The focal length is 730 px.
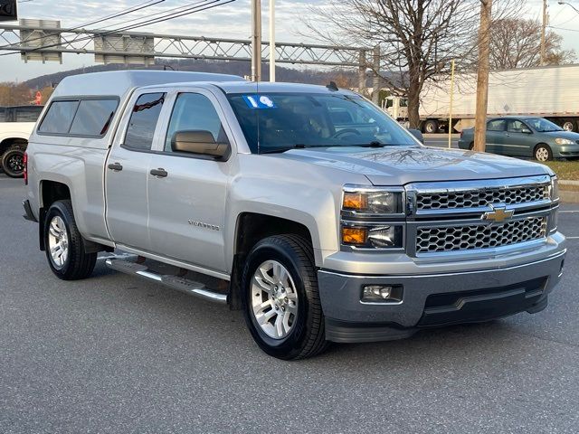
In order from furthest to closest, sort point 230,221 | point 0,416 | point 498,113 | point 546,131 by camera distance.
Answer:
point 498,113 → point 546,131 → point 230,221 → point 0,416

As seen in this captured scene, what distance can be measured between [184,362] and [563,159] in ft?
64.2

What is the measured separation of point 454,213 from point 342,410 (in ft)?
4.46

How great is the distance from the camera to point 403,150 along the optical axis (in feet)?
18.1

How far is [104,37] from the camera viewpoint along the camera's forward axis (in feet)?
152

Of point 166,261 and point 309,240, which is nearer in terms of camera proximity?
point 309,240

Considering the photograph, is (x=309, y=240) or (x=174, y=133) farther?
(x=174, y=133)

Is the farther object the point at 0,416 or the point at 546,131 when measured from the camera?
the point at 546,131

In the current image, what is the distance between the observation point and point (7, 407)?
4199 mm

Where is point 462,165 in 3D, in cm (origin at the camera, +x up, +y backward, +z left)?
(34, -482, -114)

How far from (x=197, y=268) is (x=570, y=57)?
8135 cm

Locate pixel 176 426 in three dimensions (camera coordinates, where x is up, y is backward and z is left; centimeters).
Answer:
(-112, -391, 60)

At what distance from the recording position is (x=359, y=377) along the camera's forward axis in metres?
4.62

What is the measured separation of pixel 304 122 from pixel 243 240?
1.14 metres

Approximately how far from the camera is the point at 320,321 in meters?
4.66

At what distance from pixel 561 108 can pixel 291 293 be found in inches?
1497

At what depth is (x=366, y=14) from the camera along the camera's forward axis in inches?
709

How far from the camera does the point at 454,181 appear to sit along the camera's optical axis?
4492 mm

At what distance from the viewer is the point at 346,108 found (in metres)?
6.21

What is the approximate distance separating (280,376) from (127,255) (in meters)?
3.06

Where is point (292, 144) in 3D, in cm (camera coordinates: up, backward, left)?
(55, -553, -2)

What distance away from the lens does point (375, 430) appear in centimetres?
382

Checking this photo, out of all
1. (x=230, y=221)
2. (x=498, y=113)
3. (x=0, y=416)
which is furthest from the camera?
(x=498, y=113)
